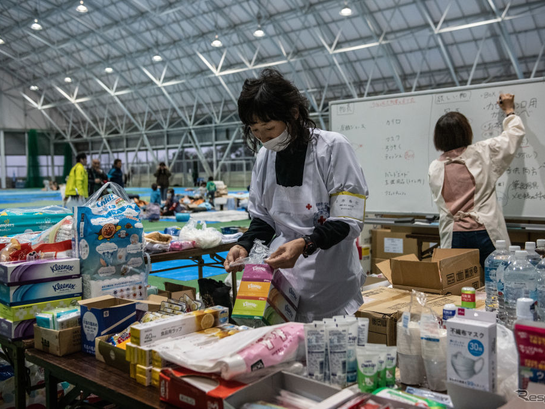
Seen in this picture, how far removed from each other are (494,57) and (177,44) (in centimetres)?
1193

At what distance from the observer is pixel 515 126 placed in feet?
12.4

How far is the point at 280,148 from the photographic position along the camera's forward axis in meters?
2.07

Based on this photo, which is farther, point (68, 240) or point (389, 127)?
point (389, 127)

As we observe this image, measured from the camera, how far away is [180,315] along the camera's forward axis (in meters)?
1.69

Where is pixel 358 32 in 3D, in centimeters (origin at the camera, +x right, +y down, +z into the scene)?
(296, -596, 1698)

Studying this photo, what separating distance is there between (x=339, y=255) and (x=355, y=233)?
181mm

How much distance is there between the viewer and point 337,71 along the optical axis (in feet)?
66.5

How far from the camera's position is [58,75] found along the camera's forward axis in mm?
26858

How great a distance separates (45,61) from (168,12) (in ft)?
44.4

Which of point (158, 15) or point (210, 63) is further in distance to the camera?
point (210, 63)

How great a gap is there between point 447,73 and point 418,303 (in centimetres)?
1802

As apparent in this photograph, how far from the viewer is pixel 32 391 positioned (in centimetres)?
283

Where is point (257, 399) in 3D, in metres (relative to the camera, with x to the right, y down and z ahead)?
(-0.04, 0.51, 1.30)

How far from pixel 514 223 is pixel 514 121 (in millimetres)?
987

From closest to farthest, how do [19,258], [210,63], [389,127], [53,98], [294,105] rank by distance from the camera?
[294,105], [19,258], [389,127], [210,63], [53,98]

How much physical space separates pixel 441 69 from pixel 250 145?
57.1 ft

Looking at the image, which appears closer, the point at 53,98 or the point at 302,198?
the point at 302,198

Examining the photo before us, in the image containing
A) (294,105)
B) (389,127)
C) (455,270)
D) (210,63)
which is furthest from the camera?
(210,63)

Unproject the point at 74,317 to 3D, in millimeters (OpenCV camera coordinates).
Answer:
(-765, 437, 1926)

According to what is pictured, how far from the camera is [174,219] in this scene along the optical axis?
13229 mm

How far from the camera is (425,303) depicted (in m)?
1.58

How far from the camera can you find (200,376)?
1349mm
